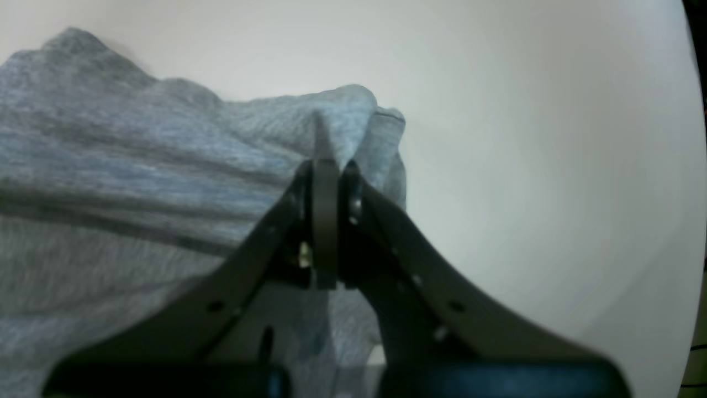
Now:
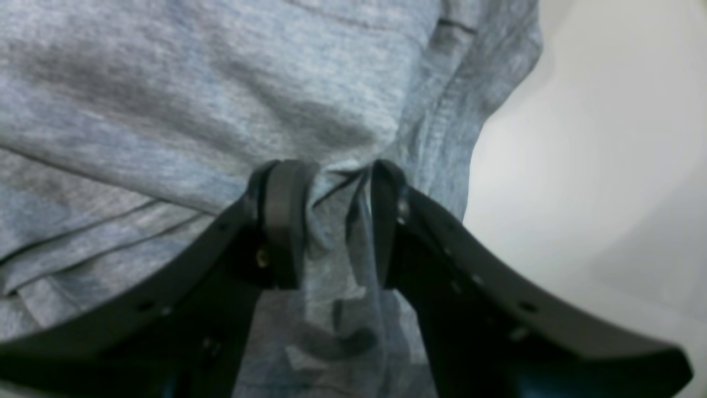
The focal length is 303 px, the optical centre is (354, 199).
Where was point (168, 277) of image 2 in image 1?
on the gripper
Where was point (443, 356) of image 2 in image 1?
on the gripper
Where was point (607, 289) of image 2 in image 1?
out of view
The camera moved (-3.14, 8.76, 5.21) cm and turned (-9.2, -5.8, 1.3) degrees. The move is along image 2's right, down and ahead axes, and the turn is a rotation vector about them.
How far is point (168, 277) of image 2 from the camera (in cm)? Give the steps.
Same point in image 1: it moves with the camera, so can't triangulate
Depth ≈ 6.0 cm
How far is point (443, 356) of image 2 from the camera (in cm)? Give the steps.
Same point in image 1: it moves with the camera, so can't triangulate
Depth ≈ 7.2 cm
